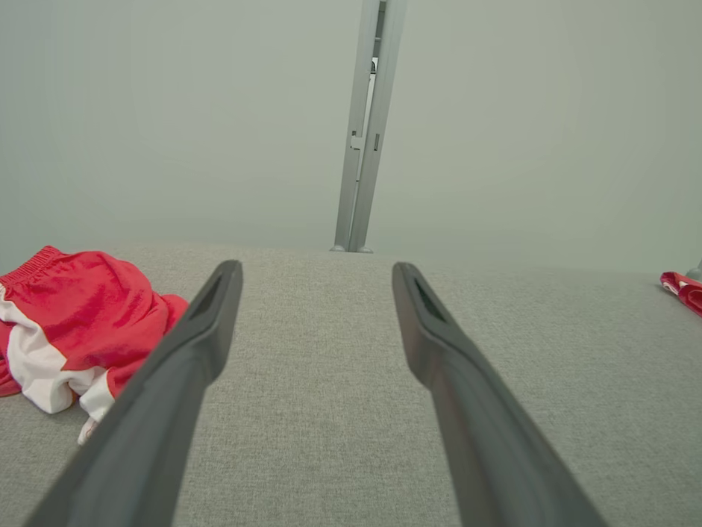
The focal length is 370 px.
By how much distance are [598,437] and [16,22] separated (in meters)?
1.016

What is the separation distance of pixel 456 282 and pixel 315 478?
0.315 metres

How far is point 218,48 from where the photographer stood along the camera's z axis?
2.123 ft

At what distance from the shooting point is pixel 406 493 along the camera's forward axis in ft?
0.756

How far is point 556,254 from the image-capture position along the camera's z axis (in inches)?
38.72

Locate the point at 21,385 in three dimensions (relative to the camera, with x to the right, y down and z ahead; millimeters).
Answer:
(-241, 91, 235)

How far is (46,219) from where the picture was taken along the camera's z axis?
72.6cm

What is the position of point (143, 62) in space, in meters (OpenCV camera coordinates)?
(-0.393, -0.385, 0.632)

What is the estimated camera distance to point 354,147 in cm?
77.7

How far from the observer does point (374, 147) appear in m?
0.784

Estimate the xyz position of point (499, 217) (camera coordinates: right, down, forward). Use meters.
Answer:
(0.351, -0.110, 0.910)

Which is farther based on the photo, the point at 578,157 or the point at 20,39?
the point at 578,157

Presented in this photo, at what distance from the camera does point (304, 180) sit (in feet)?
2.591

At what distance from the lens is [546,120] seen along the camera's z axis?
82.0 cm

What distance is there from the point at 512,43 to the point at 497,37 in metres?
0.034

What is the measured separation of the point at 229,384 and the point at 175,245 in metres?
0.284

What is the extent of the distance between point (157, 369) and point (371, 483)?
21.0 centimetres

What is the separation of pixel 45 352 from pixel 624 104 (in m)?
1.092

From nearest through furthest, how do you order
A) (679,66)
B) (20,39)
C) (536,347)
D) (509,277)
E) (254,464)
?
(254,464)
(536,347)
(509,277)
(20,39)
(679,66)

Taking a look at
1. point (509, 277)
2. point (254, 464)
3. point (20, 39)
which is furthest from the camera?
point (20, 39)

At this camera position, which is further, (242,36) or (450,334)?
(242,36)

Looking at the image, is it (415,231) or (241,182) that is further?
(415,231)

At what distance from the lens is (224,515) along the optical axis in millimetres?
201
